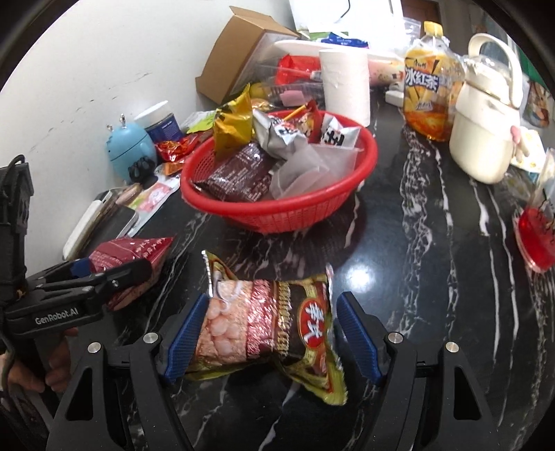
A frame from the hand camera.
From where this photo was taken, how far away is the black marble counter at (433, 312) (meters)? Its depth is about 0.114 m.
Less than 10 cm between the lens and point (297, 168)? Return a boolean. false
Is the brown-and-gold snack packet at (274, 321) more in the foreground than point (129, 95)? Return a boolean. true
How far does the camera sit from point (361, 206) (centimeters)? Close to 18.8 cm.
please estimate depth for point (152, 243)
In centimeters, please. Approximately 16.6 cm.
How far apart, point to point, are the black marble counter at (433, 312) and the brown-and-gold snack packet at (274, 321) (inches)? The distance is about 4.5 in.
